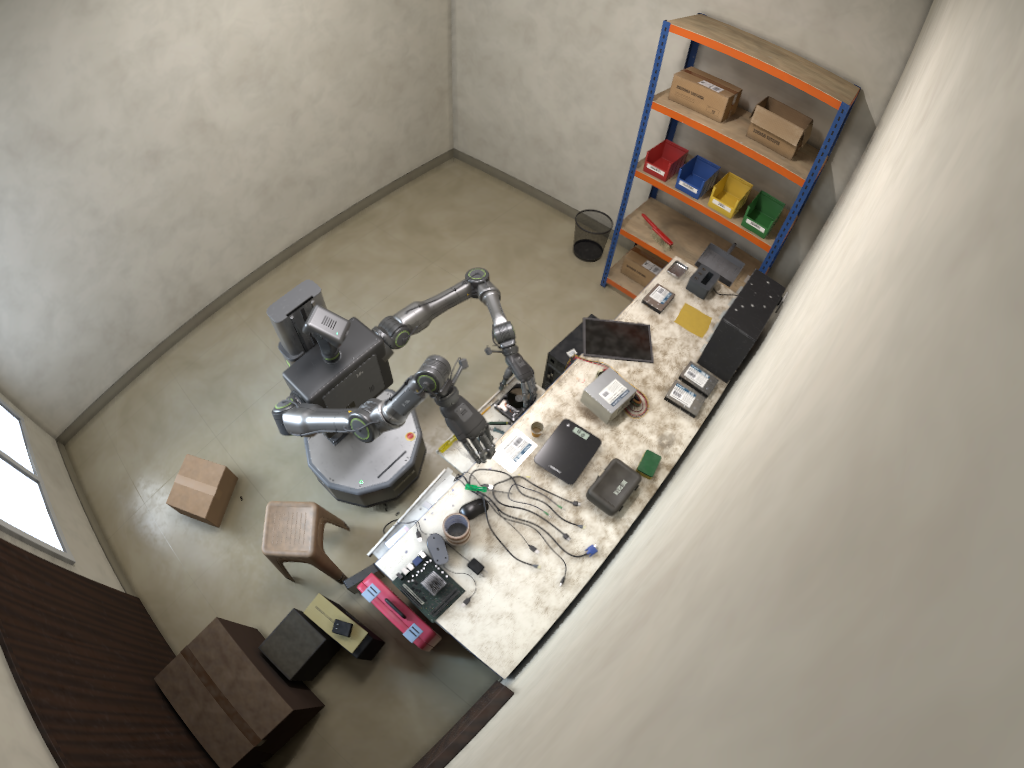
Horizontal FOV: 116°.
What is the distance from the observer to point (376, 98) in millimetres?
3037

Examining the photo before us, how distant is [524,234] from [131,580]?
11.083ft

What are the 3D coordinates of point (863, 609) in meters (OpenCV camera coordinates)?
(0.105, 0.067, 0.115)

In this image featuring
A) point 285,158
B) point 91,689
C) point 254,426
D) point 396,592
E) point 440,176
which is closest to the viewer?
point 91,689

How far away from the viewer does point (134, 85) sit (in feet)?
5.563

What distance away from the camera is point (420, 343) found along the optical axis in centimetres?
296.2

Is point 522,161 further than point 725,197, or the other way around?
point 522,161

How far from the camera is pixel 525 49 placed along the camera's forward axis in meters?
2.856

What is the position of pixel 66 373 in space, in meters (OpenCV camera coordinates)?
(-2.701, -0.064, 2.223)

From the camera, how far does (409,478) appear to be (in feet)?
7.702

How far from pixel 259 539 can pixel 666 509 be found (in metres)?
2.081

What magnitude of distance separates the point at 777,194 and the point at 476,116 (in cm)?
234.8

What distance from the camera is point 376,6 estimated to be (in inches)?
98.42

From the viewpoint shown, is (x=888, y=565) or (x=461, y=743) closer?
(x=888, y=565)

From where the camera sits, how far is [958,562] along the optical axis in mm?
84

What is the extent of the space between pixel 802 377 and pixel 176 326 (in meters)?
3.465

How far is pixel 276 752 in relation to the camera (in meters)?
1.697

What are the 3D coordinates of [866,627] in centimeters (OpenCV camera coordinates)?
(10.0, 6.9, 10.7)

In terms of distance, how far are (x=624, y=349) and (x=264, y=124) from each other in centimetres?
244.6

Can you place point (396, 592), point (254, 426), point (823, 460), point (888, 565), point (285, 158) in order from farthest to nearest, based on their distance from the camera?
point (285, 158) → point (254, 426) → point (396, 592) → point (823, 460) → point (888, 565)

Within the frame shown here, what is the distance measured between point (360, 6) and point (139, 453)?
304.3cm

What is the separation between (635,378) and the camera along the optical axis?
6.534 ft

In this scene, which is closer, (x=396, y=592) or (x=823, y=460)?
(x=823, y=460)
